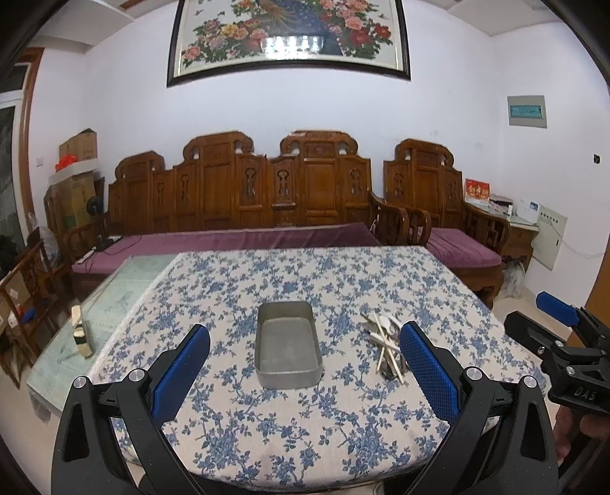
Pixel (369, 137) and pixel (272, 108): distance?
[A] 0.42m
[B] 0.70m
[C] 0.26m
[B] 0.70m
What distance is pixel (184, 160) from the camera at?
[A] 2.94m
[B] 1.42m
[B] 1.42m
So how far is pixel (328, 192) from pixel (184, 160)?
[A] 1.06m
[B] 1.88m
[A] 1.06m
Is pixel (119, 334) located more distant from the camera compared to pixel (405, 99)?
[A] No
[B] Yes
[A] No
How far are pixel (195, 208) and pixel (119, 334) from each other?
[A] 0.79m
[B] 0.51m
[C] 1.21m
[C] 1.21m
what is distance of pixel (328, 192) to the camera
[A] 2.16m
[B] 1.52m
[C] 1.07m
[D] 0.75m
[B] 1.52m
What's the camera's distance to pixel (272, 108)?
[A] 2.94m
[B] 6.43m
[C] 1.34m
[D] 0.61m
[C] 1.34m
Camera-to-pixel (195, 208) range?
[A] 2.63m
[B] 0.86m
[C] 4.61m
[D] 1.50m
[D] 1.50m
